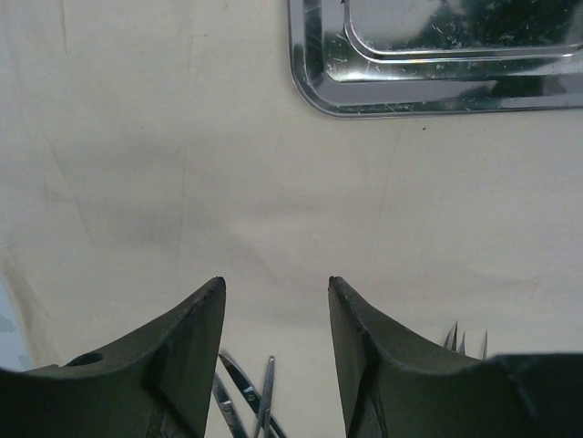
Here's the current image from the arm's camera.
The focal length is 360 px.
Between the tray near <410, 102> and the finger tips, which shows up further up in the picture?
The tray near <410, 102>.
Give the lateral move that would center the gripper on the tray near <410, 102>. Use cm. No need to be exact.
8cm to the right.
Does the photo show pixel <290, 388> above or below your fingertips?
Below.
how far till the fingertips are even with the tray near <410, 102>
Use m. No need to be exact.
0.13m.
